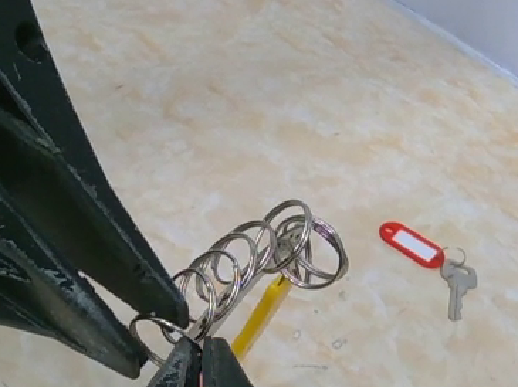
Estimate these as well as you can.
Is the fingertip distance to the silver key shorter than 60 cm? yes
